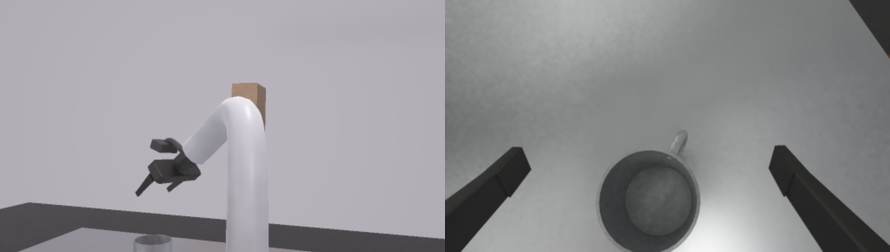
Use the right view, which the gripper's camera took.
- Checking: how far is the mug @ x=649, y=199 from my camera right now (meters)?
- about 0.299 meters
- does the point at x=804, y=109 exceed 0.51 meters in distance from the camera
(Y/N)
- N
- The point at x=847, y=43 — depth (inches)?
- about 14.1 inches
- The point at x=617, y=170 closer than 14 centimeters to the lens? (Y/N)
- N
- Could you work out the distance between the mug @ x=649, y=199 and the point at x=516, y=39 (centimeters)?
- about 35.3 centimeters
